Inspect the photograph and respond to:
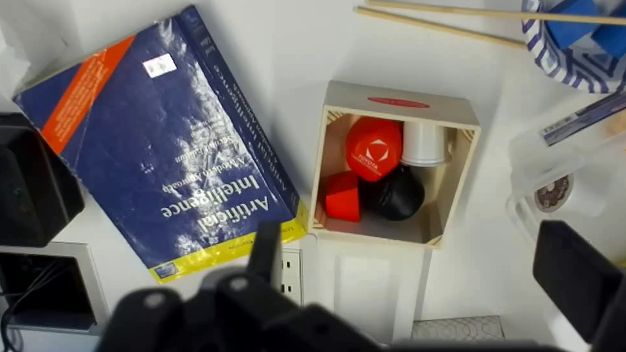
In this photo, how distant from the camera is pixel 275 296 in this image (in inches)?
4.34

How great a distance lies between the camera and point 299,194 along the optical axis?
499 millimetres

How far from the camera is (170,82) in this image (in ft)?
1.33

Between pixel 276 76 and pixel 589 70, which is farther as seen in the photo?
pixel 276 76

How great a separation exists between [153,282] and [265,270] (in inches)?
19.54

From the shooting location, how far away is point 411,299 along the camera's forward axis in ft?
1.81

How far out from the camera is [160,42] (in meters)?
0.39

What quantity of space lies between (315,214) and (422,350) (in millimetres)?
346

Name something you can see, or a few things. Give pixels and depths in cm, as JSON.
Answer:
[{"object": "blue book", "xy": [155, 149], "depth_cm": 43.8}, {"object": "white cup", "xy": [425, 142], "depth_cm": 41.9}, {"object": "box", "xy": [347, 94], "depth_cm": 41.2}]

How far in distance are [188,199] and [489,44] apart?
31.2 cm

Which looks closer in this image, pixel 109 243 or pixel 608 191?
pixel 608 191

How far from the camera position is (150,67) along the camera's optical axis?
400 mm

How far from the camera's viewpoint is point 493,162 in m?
0.47

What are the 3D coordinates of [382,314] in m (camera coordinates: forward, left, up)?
(0.564, -0.084, -0.167)

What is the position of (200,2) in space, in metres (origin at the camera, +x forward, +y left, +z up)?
(0.411, 0.097, 0.149)

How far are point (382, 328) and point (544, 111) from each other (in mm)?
311

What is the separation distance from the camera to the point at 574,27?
0.37m
